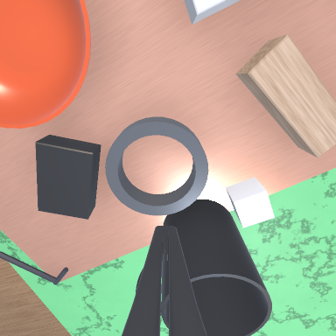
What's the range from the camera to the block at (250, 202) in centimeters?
Around 21.4 cm.
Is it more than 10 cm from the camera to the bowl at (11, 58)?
Yes.
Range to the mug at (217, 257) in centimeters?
Around 16.8 cm.
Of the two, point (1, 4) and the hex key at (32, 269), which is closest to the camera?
Point (1, 4).
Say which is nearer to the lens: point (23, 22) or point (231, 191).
Point (23, 22).
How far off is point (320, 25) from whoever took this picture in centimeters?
Around 18.1 cm.
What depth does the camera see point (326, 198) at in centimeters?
Around 24.9 cm.
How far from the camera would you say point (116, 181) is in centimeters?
Around 21.0 cm.
